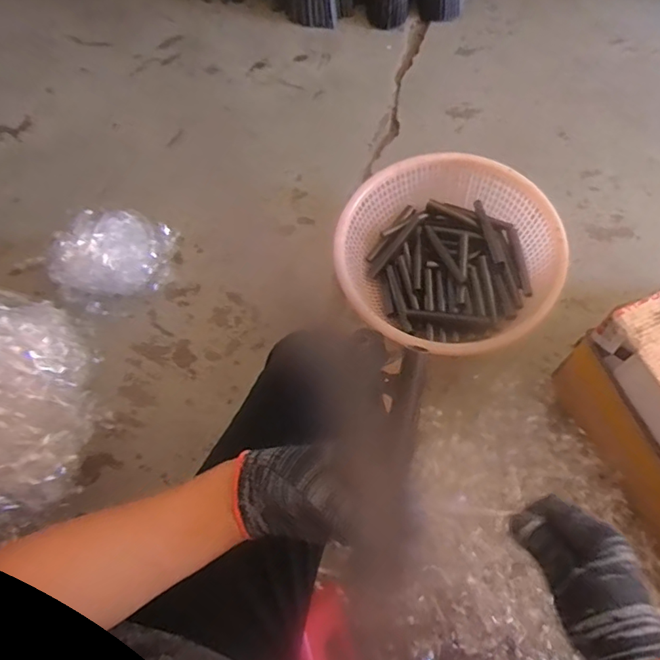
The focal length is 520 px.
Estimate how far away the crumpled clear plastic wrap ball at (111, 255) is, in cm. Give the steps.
Edge pixels: (47, 257), (174, 256)
True span ≈ 24.1 cm
Apparent span = sqrt((174 - 47)^2 + (257 - 256)^2) = 127 px
Depth = focal length * true span / apparent span = 520 * 24.1 / 127 = 98.7 cm
